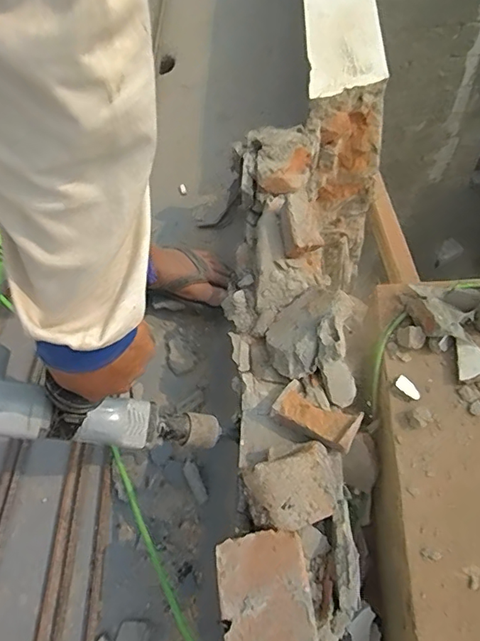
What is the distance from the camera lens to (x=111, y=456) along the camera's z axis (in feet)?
2.476

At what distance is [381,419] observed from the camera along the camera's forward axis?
2.887 ft

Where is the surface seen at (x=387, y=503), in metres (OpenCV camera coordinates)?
(0.241, 0.300, 0.829)

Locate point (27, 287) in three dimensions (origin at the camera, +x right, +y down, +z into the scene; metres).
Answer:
(-0.144, -0.022, 0.343)

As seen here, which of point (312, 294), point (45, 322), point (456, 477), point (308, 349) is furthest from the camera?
point (456, 477)

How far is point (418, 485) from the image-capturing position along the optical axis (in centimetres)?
78.9

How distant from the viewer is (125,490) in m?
0.721

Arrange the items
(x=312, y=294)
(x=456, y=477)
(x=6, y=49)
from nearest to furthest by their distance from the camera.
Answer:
(x=6, y=49) → (x=312, y=294) → (x=456, y=477)

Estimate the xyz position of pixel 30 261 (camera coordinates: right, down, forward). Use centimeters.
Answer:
(-13.4, -3.8, 32.3)

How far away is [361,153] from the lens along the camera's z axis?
89.4 centimetres

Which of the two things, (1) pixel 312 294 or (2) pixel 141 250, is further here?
(1) pixel 312 294

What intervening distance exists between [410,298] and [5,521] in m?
0.755

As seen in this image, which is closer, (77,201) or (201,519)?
(77,201)

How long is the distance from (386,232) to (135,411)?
1181 millimetres

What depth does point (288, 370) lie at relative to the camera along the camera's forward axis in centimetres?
64.5

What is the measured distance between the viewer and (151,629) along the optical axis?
2.120ft

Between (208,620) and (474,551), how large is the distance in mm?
397

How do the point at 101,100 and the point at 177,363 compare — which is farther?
the point at 177,363

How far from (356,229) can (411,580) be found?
0.673m

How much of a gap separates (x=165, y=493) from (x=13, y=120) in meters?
0.602

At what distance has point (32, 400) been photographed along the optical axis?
51.6 centimetres

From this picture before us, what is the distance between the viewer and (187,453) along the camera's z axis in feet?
2.456

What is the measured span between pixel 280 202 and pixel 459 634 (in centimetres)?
66.5
